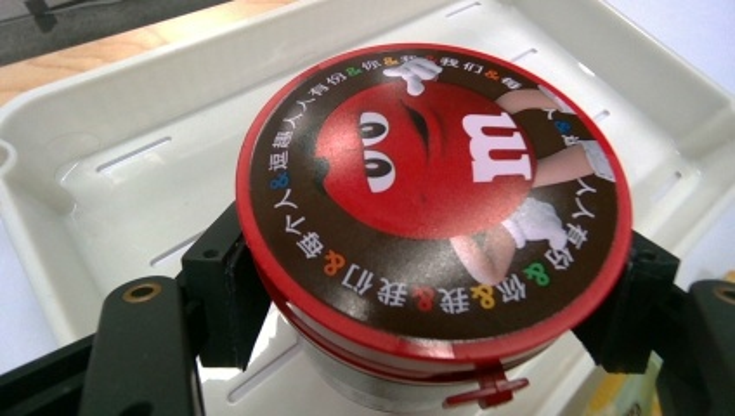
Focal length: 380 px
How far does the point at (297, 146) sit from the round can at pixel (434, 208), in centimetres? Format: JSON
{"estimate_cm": 2.7}
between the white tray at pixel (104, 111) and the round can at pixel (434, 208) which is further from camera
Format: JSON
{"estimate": "white tray"}
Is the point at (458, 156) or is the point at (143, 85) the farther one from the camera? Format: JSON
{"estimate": "point at (143, 85)"}
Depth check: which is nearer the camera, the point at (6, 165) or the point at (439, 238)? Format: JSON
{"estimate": "point at (439, 238)"}
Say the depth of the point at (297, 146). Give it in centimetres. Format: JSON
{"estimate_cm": 6.9}
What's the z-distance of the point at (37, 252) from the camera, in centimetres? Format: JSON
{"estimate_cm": 12.2}
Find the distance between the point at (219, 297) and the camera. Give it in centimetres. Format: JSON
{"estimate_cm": 7.1}
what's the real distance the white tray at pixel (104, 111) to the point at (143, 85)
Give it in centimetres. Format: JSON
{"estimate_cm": 2.0}
